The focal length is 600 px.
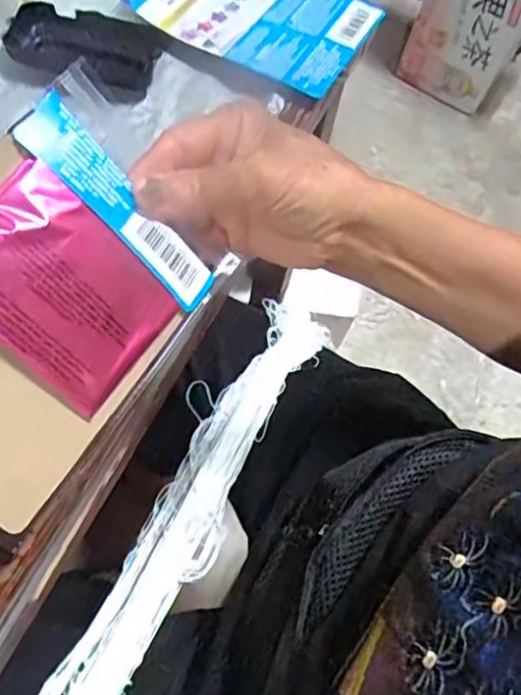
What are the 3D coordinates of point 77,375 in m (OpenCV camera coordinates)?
(-0.081, 0.012, 0.262)

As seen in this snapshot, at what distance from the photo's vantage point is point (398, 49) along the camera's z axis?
1.37 m

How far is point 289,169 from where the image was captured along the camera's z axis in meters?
0.30

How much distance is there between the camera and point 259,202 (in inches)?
11.68

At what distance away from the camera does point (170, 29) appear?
0.46m

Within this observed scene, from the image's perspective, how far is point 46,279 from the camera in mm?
254

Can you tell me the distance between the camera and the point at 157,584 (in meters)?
0.48

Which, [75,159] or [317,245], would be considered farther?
[317,245]

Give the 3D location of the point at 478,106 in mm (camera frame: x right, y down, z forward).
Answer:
(521, -577, 1442)

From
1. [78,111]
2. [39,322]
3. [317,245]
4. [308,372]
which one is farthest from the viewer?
[308,372]

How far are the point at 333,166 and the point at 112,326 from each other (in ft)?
0.45

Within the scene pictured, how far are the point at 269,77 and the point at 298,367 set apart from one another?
0.24 metres

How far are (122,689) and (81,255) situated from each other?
13.57 inches

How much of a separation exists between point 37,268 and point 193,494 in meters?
0.29

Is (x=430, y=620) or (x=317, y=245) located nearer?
(x=430, y=620)

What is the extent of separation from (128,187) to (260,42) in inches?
9.35

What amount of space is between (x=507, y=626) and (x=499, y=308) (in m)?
0.19

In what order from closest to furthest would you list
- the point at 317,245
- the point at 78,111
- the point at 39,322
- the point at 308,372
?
the point at 39,322 < the point at 317,245 < the point at 78,111 < the point at 308,372

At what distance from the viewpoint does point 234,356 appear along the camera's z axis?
56.9 centimetres

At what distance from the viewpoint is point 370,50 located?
134.5cm

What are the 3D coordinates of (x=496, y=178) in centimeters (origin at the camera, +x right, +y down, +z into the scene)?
(56.3, -40.4, 144.0)

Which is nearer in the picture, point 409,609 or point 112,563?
point 409,609

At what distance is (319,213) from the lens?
301mm
